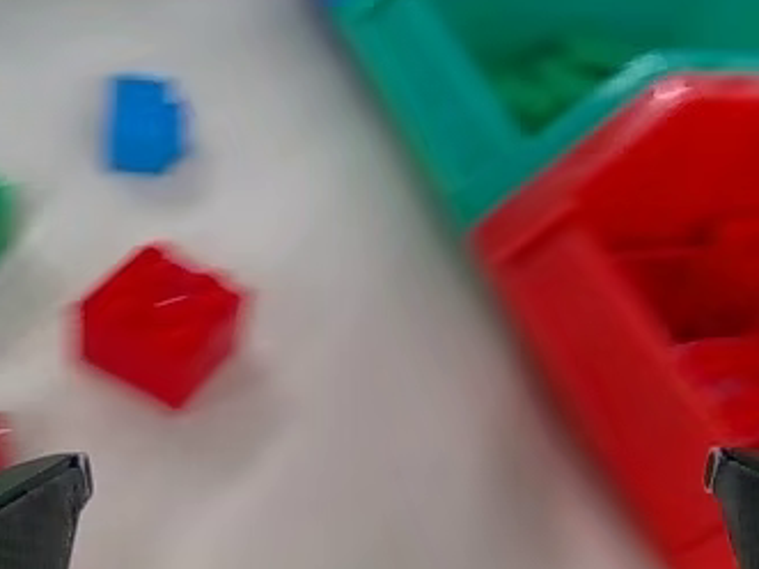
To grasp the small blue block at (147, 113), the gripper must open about 23mm.
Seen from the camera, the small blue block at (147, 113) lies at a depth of 274mm.
